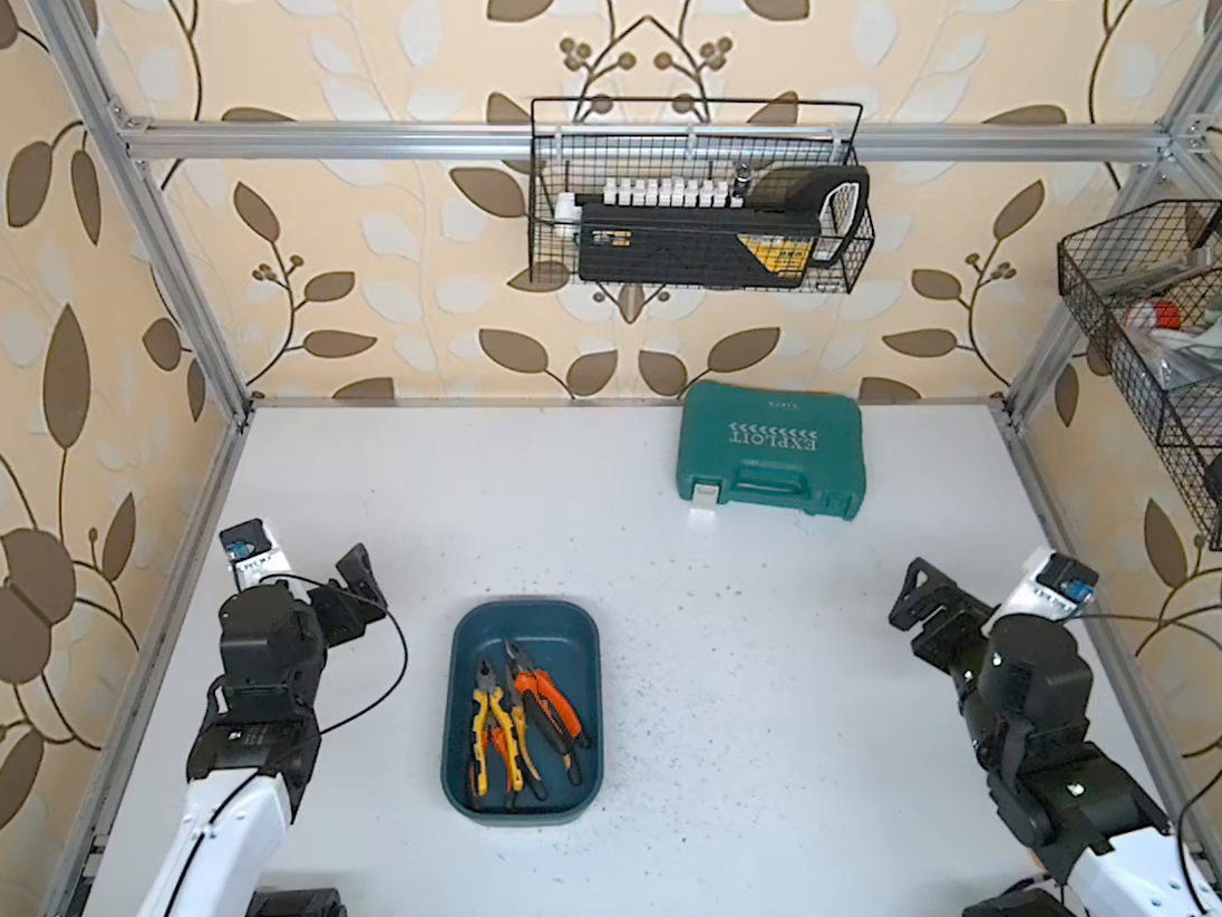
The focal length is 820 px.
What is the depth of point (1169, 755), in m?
0.940
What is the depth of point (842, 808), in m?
0.865
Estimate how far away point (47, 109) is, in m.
0.883
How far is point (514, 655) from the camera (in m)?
0.947
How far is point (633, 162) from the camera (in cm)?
94.4
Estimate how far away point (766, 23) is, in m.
0.858
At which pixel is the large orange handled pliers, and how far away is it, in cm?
(544, 698), 91.5 cm
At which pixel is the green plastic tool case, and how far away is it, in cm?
(737, 443), 112.2 cm
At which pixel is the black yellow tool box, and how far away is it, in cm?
(768, 240), 85.3 cm
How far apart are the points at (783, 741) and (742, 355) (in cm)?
55.8
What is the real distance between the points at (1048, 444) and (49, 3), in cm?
136.7
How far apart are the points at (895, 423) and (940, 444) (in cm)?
7.3
